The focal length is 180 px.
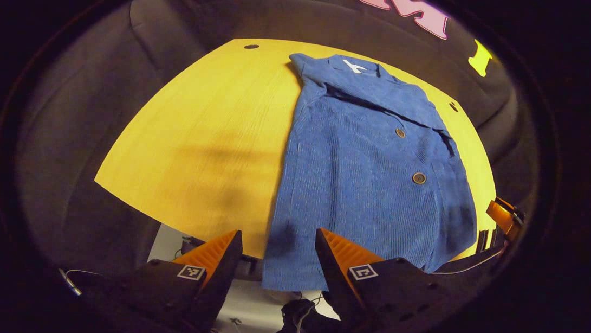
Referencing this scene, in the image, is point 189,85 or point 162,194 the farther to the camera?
point 189,85

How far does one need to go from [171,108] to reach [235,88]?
0.484 feet

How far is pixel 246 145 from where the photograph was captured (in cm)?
23.8

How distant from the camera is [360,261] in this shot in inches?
3.33

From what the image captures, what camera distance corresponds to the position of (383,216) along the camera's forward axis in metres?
0.191

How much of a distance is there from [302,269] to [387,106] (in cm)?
34.6

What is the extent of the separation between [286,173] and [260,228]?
0.265 feet

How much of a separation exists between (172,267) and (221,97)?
332 millimetres

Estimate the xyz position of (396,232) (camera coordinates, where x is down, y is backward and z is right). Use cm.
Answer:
(9.1, -17.8, 13.1)

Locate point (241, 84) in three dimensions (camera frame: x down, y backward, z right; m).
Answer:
(-0.204, -0.323, -0.111)

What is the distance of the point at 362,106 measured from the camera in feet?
0.977

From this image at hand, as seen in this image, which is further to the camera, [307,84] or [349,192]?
[307,84]

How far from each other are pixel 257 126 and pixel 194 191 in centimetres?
14.5

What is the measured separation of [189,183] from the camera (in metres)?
0.201

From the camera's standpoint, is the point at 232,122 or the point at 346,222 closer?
the point at 346,222

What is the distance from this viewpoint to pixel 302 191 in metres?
0.201

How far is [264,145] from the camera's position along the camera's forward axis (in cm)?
24.0

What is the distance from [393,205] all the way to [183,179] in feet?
0.944

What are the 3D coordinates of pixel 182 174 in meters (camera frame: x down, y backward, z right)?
(0.012, -0.207, -0.158)

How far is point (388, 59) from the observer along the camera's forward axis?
46.9 cm

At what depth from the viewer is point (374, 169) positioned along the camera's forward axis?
226mm
